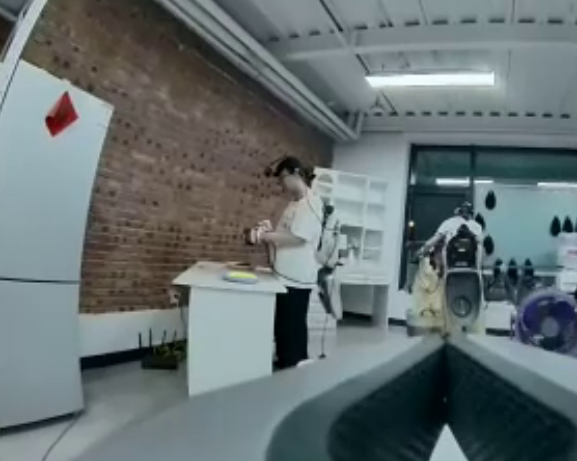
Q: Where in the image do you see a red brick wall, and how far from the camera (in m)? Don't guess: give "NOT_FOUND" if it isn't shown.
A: x=169, y=156, 2.53 metres
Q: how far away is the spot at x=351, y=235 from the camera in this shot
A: 3.72 metres
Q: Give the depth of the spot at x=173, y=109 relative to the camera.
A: 2.48 metres
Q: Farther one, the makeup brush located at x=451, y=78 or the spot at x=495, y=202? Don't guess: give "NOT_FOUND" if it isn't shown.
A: NOT_FOUND
